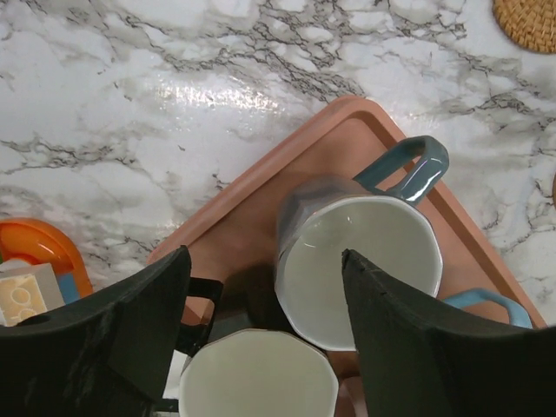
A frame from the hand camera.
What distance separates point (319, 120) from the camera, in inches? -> about 10.0 inches
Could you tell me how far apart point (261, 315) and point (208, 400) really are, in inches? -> about 2.0 inches
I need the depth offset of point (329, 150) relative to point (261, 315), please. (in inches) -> about 3.0 inches
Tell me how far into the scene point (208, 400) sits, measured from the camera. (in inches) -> about 7.0 inches
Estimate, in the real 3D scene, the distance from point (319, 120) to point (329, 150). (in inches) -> about 0.9 inches
